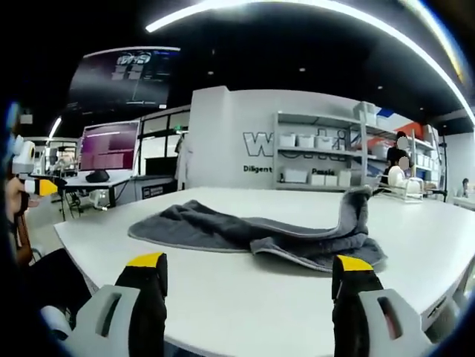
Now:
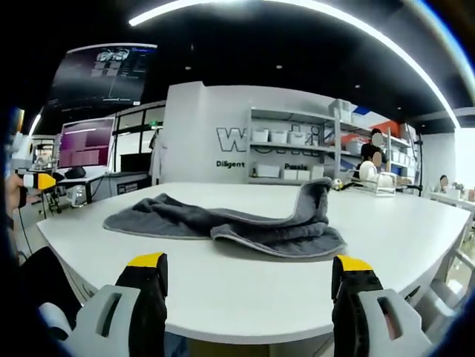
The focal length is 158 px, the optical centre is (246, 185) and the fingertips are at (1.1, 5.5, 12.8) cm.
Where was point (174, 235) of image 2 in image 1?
[208, 247]
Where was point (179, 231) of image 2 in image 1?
[214, 243]
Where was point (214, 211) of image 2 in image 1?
[253, 222]
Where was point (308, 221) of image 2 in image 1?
[350, 232]
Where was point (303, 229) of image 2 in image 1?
[346, 241]
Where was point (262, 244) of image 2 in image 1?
[306, 258]
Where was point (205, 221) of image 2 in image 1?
[243, 232]
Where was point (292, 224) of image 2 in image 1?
[335, 236]
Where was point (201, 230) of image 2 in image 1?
[239, 242]
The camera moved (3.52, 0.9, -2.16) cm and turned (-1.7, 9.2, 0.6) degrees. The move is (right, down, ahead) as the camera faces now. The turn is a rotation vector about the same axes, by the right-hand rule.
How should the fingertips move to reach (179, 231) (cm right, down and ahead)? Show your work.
In image 1: (214, 243)
Lens distortion: too large to triangulate
Depth ≈ 31.2 cm
Right of the camera ≈ -14.8 cm
Down from the camera ≈ 10.1 cm
From the fingertips = (right, down, depth) − fingertips = (-14.8, 10.1, 31.2) − (1.1, 5.5, 12.8) = (-15.9, 4.6, 18.4) cm
Between the fingers? no
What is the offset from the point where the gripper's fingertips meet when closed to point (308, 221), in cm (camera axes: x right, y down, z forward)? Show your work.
In image 1: (350, 232)
Lens distortion: too large to triangulate
Depth ≈ 31.6 cm
Right of the camera ≈ 13.3 cm
Down from the camera ≈ 7.7 cm
From the fingertips = (right, down, depth) − fingertips = (13.3, 7.7, 31.6) − (1.1, 5.5, 12.8) = (12.2, 2.2, 18.8) cm
Between the fingers? no
